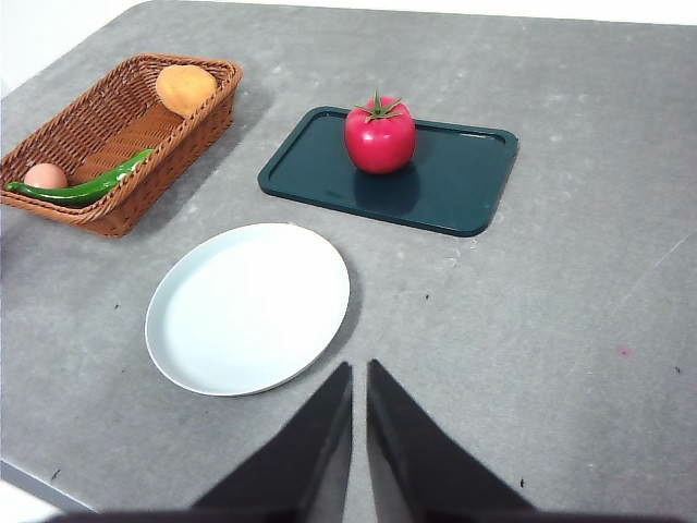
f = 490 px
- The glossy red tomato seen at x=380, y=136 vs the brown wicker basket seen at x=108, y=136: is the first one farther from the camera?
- no
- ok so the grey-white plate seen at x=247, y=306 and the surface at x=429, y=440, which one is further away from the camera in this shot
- the grey-white plate seen at x=247, y=306
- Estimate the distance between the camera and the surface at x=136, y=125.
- 66.9 cm
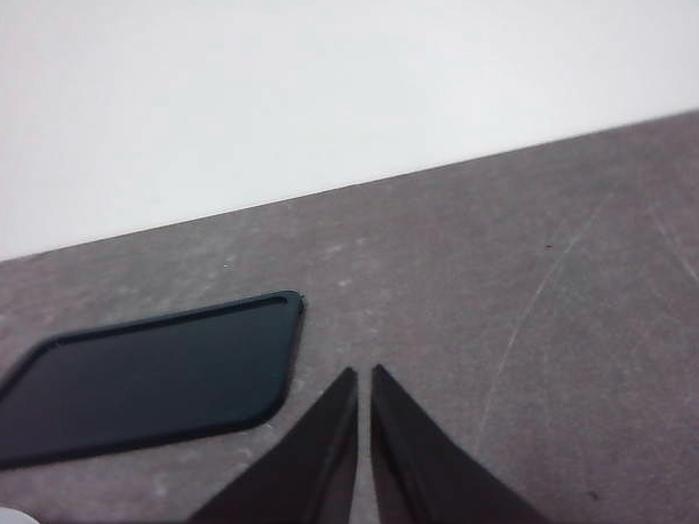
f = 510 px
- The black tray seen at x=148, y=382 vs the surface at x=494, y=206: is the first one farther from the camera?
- no
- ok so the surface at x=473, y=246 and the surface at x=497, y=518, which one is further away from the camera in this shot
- the surface at x=473, y=246
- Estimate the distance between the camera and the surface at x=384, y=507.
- 10.3 cm
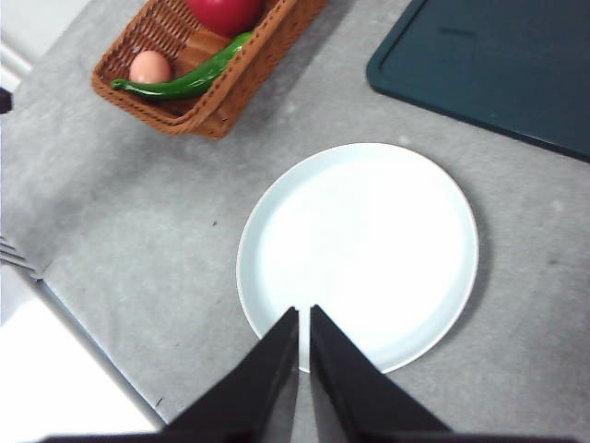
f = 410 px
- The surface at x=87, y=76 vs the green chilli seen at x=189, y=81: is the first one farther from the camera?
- yes
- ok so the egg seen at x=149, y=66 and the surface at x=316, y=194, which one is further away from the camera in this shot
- the egg seen at x=149, y=66
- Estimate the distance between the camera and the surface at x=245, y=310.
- 32.3 cm
